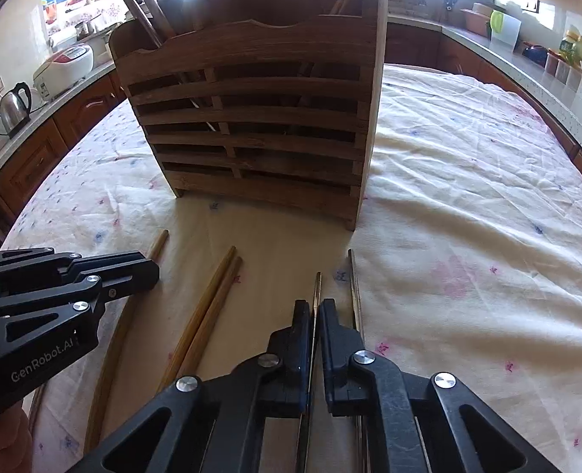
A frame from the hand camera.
Question: From the camera's viewpoint, is the spot at pixel (x=489, y=118) closer in than the spot at pixel (x=367, y=389)? (yes/no)
Answer: No

Question: Which is nearer to the camera, would you say: the spot at pixel (x=425, y=400) or the spot at pixel (x=315, y=397)?
Answer: The spot at pixel (x=425, y=400)

Question: What distance is the spot at pixel (x=314, y=237) from the camera at? (Unit: m)
Answer: About 0.155 m

